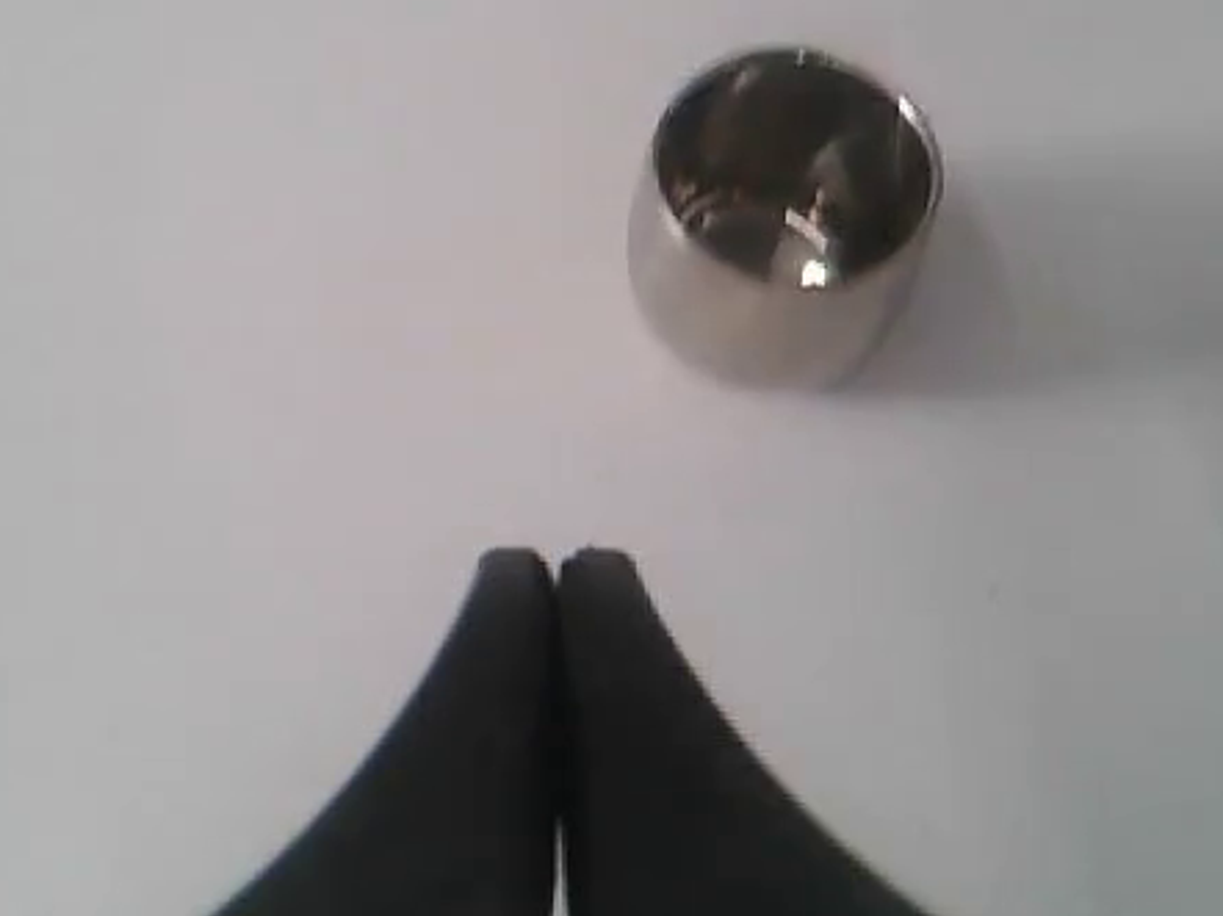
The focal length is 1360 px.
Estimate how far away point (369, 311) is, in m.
0.397
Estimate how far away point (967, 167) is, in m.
0.401
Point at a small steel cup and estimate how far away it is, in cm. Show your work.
Position in the image: (795, 175)
Endpoints: (729, 381), (831, 59)
Size in the image = √((831 - 729)² + (381 - 59)²) = 338 px
True size ≈ 9.1 cm
Distance from the camera = focal length · true size / size in the image = 1360 · 9.1 / 338 = 36.6 cm
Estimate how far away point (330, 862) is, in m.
0.071
